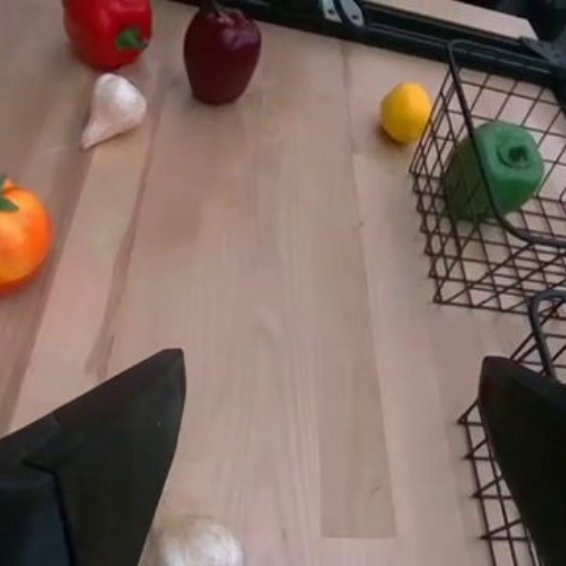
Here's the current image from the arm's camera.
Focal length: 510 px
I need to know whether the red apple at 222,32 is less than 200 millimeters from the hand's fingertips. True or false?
false
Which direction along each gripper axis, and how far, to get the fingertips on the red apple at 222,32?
71 millimeters left, 109 millimeters up, 396 millimeters forward
